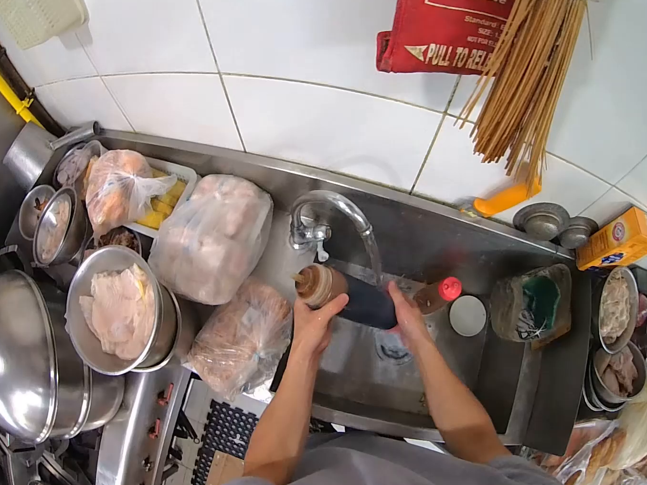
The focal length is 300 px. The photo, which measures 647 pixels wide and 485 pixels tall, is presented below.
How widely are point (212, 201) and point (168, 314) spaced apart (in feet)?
0.677

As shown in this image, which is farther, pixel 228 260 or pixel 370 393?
pixel 370 393

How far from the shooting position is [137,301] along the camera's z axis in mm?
343

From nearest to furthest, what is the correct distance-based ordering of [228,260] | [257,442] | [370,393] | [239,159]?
[257,442] → [228,260] → [239,159] → [370,393]

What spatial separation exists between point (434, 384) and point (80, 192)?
0.878 m

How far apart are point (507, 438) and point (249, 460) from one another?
50.5cm

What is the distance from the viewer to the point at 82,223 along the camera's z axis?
48.2cm

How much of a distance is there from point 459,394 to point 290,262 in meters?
0.393

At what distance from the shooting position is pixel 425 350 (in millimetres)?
460

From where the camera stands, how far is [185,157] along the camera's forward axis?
548 mm

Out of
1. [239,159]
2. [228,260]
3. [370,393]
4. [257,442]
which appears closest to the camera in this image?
[257,442]

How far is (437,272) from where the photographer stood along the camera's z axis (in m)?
0.705

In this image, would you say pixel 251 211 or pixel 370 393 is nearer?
pixel 251 211

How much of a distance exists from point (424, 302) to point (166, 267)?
21.95 inches

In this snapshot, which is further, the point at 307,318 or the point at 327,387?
the point at 327,387

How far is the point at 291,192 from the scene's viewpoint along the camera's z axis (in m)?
0.572

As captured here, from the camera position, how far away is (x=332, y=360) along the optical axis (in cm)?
69.2

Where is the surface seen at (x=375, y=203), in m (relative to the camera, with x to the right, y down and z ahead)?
(0.088, -0.066, 0.496)

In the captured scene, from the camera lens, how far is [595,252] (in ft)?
1.194

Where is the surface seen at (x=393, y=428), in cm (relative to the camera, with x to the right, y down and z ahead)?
(12.6, 34.2, 45.3)

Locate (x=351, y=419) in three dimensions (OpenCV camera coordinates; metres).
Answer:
(0.050, 0.322, 0.466)

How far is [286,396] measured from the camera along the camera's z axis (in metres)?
0.404

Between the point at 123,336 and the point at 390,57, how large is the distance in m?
0.443
